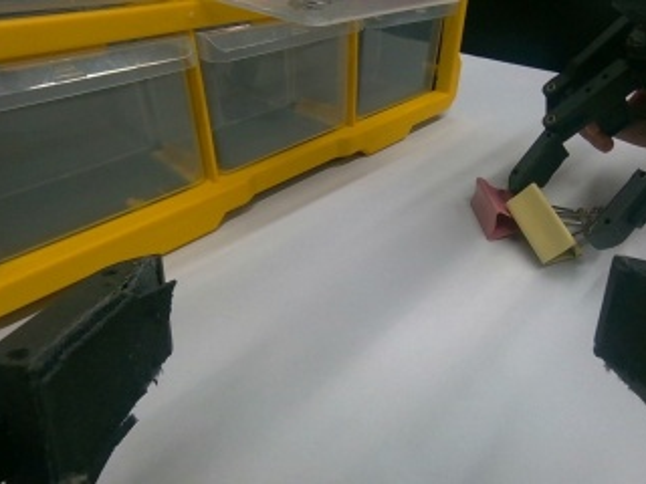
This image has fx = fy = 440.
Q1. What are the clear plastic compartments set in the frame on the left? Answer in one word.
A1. Drawers

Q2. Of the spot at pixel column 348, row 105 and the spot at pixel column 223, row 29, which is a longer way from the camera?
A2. spot at pixel column 348, row 105

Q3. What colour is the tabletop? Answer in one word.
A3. White

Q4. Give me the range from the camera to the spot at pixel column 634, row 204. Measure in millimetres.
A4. 203

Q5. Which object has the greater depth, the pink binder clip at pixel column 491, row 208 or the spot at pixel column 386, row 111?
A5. spot at pixel column 386, row 111

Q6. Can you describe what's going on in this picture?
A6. A yellow storage cabinet with clear plastic drawers stands on a white surface. To the right, a dark gripper is reaching towards a pink and a yellow binder clip lying close together. Two more dark gripper fingers show at the lower left and right edges of the view.

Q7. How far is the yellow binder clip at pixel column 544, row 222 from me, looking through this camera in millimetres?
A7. 229

